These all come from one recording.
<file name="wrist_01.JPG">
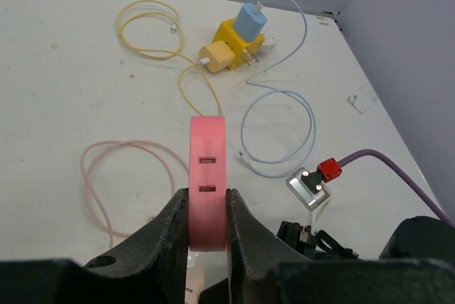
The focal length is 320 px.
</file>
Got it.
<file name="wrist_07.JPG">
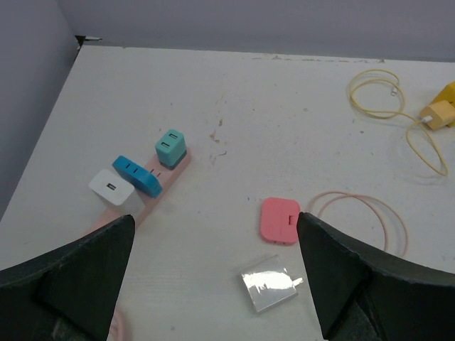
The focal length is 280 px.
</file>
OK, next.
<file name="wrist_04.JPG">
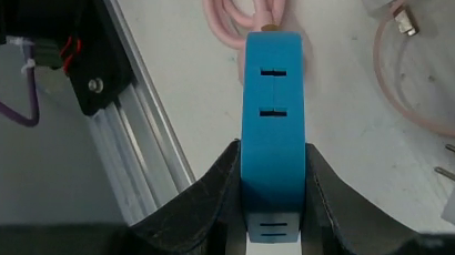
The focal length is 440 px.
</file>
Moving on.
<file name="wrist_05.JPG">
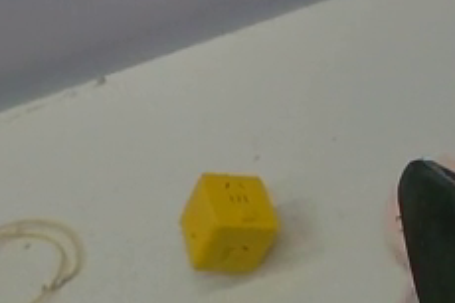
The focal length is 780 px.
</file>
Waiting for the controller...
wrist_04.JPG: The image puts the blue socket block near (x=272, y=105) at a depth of 11.6 centimetres.
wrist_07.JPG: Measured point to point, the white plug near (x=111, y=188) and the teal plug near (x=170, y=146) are 9.4 centimetres apart.
